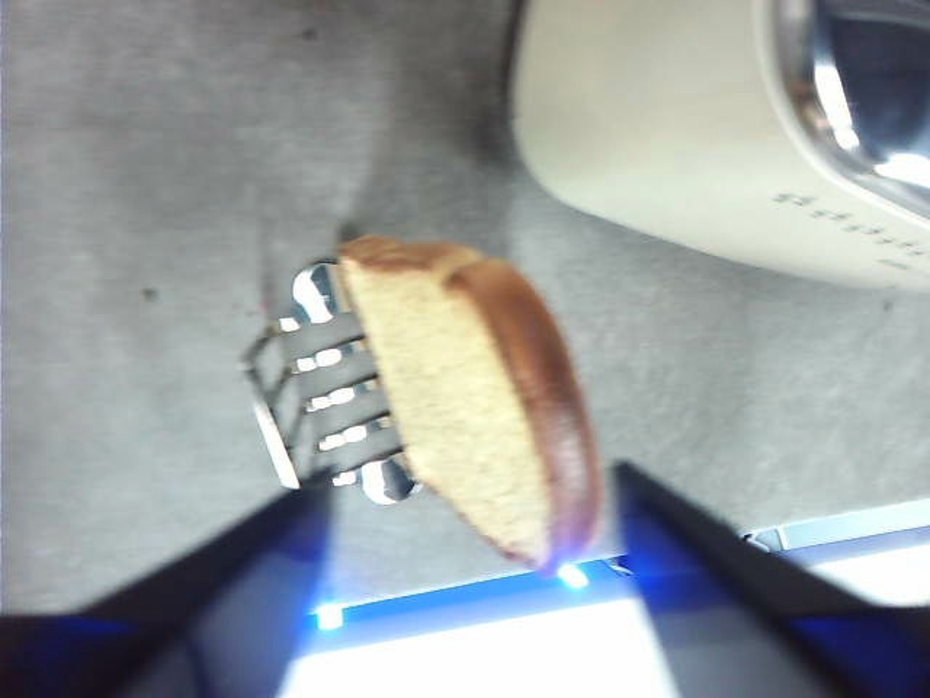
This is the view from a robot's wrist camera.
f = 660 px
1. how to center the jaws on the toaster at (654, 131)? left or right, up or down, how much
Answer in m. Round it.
right by 0.05 m; up by 0.06 m
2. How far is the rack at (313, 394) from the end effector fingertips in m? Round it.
0.18 m
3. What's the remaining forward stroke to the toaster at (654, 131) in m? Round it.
0.09 m
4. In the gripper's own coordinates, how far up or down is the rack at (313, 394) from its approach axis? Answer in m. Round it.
down by 0.05 m
